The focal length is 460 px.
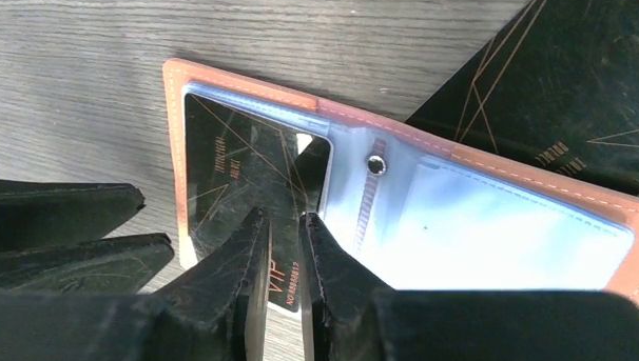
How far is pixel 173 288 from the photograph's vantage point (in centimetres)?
8.4

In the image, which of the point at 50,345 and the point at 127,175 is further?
the point at 127,175

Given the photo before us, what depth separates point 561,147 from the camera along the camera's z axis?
12.0 centimetres

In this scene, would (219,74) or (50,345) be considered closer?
(50,345)

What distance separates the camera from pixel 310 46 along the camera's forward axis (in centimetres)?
13.6

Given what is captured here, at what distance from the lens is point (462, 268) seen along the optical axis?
140 millimetres

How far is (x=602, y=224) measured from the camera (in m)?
0.116

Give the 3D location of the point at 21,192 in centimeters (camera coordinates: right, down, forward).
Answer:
(-11.2, 0.4, 16.4)

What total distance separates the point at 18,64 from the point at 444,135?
0.193 m

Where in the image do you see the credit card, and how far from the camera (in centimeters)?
(238, 164), 16.2 centimeters

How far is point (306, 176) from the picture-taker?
0.151 m

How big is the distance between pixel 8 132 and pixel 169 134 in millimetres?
119

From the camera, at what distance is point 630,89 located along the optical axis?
0.355ft

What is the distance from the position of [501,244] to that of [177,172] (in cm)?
12.3

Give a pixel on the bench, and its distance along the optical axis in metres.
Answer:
[1, 23], 0.192 metres

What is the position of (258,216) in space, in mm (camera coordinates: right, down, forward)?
(-19, 11, 138)

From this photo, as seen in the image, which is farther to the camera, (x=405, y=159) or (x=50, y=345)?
(x=405, y=159)

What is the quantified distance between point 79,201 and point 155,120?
45 millimetres

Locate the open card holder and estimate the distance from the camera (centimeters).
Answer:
(518, 222), 12.5 centimeters

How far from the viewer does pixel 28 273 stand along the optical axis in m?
0.137
